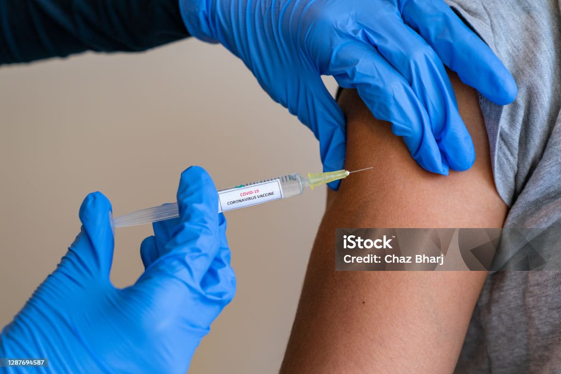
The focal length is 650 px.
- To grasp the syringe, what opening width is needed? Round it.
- I'd put it at 0.01 metres.
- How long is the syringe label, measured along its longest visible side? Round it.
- It's 0.03 metres long.
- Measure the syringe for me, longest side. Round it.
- About 0.13 metres.
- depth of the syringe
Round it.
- Its depth is about 0.32 metres.
